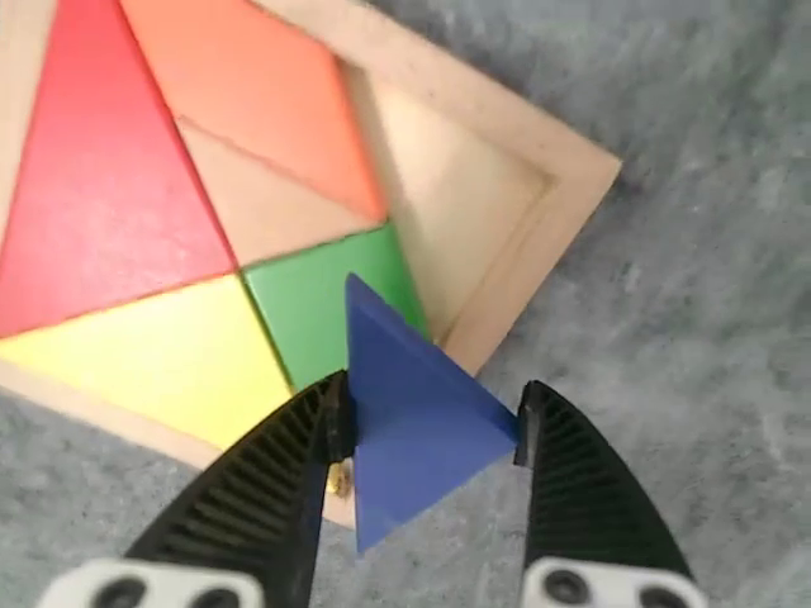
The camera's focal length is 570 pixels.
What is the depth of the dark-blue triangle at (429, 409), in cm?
12.3
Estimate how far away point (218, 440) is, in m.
0.153
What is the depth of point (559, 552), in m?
0.081
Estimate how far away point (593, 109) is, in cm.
12.1
